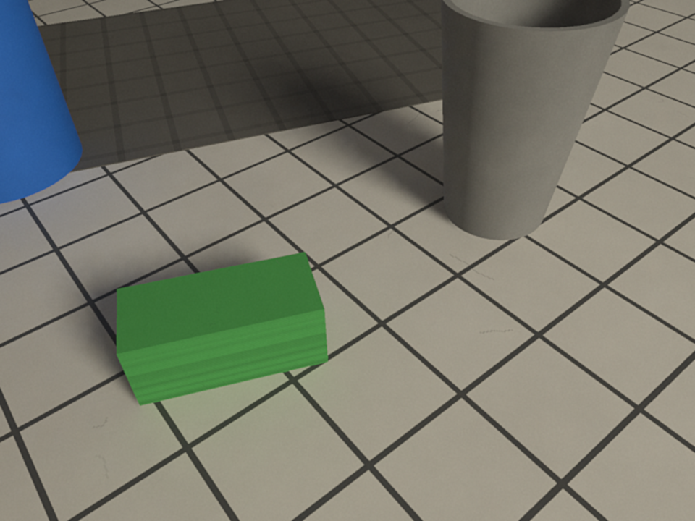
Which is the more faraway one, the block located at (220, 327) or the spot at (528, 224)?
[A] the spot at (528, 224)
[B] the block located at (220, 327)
[A] the spot at (528, 224)

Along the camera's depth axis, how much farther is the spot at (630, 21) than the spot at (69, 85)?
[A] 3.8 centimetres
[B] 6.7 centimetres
[B] 6.7 centimetres

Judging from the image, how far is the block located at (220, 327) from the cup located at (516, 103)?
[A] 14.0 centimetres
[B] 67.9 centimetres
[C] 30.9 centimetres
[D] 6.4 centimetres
[A] 14.0 centimetres

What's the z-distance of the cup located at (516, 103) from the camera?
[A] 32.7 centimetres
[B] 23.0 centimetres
[B] 23.0 centimetres

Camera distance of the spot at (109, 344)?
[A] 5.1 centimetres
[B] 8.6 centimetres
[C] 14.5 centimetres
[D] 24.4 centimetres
[D] 24.4 centimetres

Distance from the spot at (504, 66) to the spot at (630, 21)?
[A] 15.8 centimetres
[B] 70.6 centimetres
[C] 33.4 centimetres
[C] 33.4 centimetres

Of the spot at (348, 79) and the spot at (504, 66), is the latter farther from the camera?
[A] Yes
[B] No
[B] No

